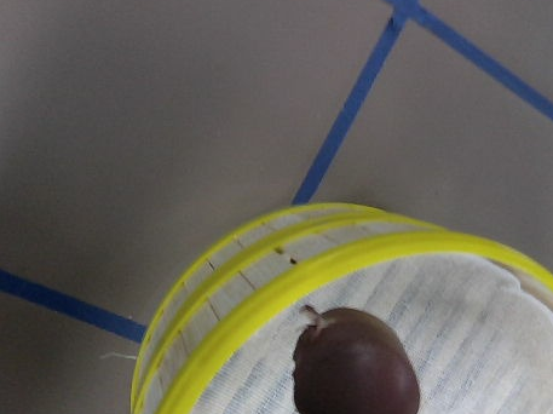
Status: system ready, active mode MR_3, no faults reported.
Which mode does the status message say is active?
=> MR_3
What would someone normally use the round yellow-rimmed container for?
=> holding or carrying things
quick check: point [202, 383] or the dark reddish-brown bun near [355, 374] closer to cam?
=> dark reddish-brown bun near [355, 374]
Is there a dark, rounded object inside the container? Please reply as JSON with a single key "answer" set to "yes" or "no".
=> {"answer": "yes"}
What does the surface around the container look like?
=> It is a plain greyish-brown surface marked with strips of blue tape.
